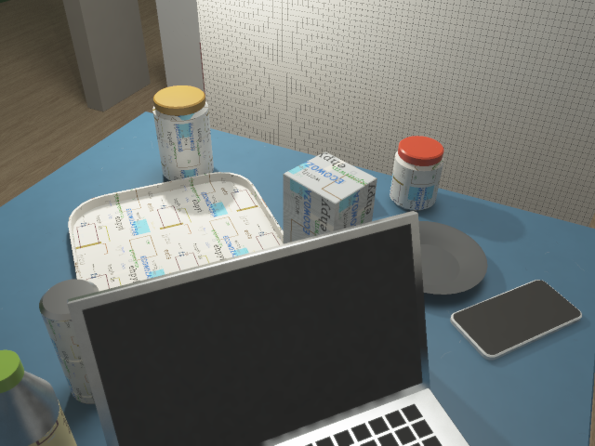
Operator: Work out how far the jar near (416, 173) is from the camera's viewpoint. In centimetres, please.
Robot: 80 cm
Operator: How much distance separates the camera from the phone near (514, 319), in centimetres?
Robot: 67 cm
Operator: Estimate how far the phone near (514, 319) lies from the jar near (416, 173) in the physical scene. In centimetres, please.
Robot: 25 cm
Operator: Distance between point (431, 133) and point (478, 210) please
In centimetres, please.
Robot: 29 cm
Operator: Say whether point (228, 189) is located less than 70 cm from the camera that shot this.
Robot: No
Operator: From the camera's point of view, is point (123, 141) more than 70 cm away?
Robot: Yes
